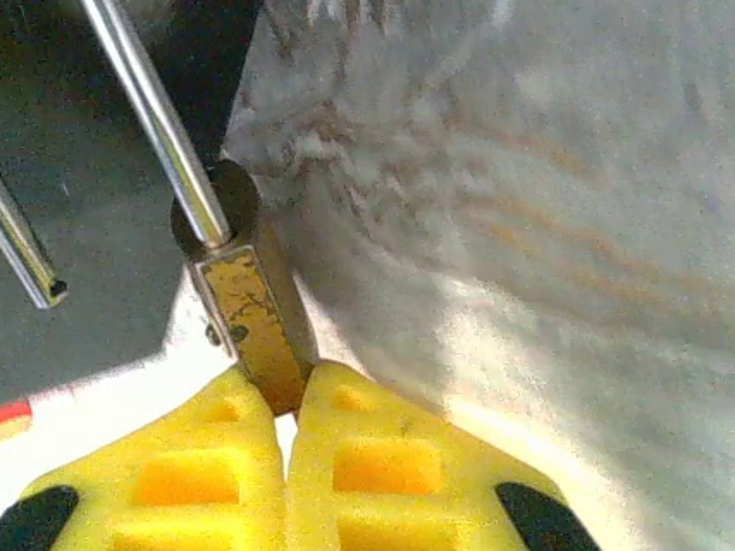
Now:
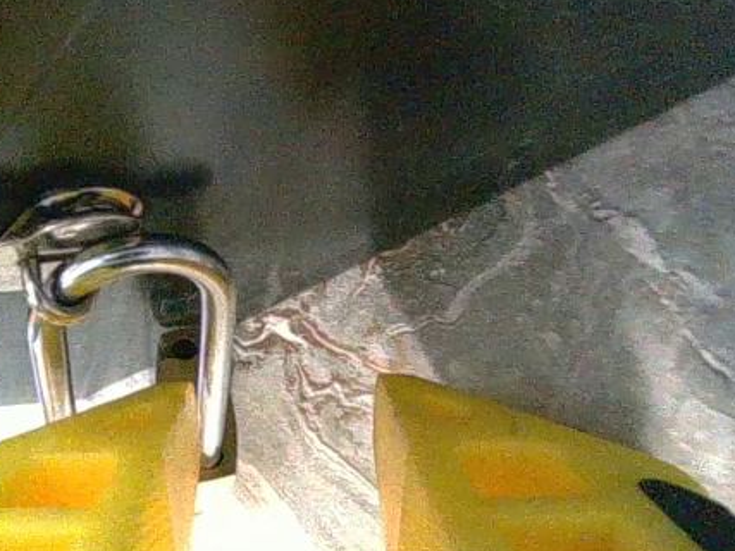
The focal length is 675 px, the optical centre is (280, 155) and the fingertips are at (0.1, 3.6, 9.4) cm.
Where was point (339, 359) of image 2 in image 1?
[384, 149]
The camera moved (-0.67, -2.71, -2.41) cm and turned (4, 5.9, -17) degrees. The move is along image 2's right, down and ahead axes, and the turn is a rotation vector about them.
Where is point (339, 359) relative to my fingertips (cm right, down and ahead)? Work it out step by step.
Same point in image 1: (384, 149)
Lens distortion: small
Without the rotation = (384, 149) rotated by (-4, -5.9, 17) degrees = (305, 216)
Disparity in y = 216 - 359 = -143 px
Pixels from centre = 216 - 155 = 61 px
Depth = (focal length * move down - pixels from centre * move ahead) / disparity = (675 * (-2.71) - 61 * (-2.41)) / (-143) = (-1829.25 - (-147.01)) / (-143) = -1682.24 / (-143) = 11.8 cm
Right of the camera = (x - centre x) * depth / focal length = (339 - 280) * 11.8 / 675 = 1.0 cm
Down from the camera = (y - centre y) * depth / focal length = (359 - 155) * 11.8 / 675 = 3.6 cm
From the fingertips = (right, down, depth) - fingertips = (1.0, 3.6, 11.8) - (0.1, 3.6, 9.4) = (0.9, 0.0, 2.4) cm
If I closed now, would that point be between the fingertips? no
